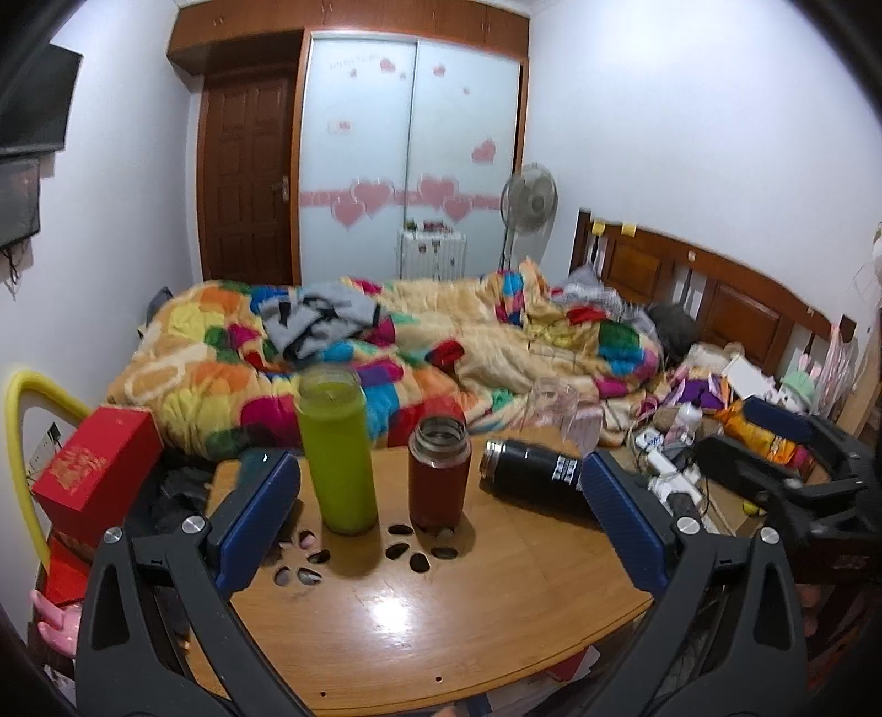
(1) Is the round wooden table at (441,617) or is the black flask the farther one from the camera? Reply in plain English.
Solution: Of the round wooden table and the black flask, the one sitting further away is the black flask.
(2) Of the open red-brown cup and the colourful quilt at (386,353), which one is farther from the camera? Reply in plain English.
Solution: Of the pair the colourful quilt and the open red-brown cup, the one farther out is the colourful quilt.
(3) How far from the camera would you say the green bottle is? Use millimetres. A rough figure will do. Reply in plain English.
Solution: The distance from the camera to the green bottle is 272 mm.
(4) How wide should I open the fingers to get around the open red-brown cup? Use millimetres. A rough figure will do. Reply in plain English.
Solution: The open red-brown cup has a width of 57 mm.
